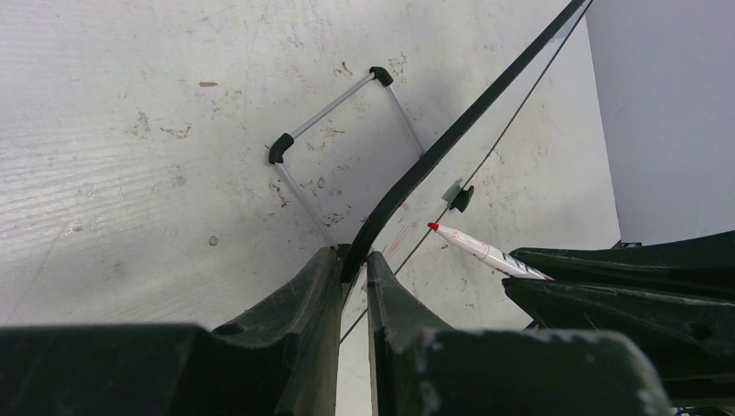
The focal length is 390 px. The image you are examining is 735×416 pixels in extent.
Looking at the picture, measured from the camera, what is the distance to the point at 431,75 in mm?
424

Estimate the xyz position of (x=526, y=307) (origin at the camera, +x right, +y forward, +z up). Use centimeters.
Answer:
(8.5, 20.4, -5.3)

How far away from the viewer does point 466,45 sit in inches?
18.38

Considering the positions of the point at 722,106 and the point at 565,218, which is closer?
the point at 565,218

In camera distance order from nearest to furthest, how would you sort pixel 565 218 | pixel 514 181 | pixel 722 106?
pixel 514 181 < pixel 565 218 < pixel 722 106

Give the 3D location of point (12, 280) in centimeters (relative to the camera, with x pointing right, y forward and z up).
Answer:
(-18.7, 19.9, -3.8)

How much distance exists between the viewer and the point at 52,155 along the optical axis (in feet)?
0.697

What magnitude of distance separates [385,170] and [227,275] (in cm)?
17.5

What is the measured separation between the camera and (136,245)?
0.236 m

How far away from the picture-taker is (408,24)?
40.5cm

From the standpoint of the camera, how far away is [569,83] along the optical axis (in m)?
0.648

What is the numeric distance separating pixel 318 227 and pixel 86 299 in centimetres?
16.3

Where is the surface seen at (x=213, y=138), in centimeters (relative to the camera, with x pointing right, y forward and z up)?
(-10.8, 27.0, 4.9)

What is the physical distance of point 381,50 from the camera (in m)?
0.378

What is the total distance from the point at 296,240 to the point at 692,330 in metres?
0.245

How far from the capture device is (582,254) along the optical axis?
0.203 meters

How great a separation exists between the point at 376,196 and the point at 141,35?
21.8 centimetres

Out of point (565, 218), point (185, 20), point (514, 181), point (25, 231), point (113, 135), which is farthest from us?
point (565, 218)

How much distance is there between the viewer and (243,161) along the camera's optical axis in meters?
0.283

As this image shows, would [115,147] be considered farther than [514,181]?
No

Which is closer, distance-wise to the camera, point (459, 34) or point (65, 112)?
point (65, 112)

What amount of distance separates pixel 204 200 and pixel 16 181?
0.098m

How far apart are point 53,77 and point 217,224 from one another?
124 mm
